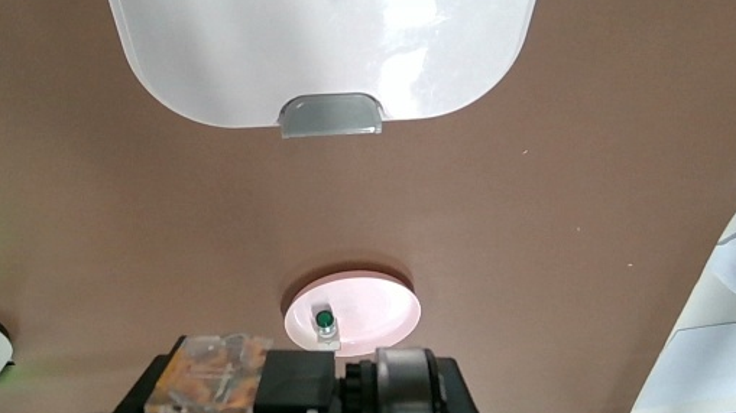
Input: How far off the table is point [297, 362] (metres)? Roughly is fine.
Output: 0.37
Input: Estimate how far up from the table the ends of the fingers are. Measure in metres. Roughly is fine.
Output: 0.36
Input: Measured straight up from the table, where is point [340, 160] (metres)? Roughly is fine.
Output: 0.00
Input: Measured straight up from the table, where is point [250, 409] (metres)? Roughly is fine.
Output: 0.39
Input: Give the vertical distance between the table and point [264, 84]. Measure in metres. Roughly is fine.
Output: 0.15
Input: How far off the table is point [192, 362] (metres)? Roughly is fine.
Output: 0.37
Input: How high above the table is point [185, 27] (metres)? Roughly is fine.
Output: 0.15
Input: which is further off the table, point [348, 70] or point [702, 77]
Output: point [348, 70]
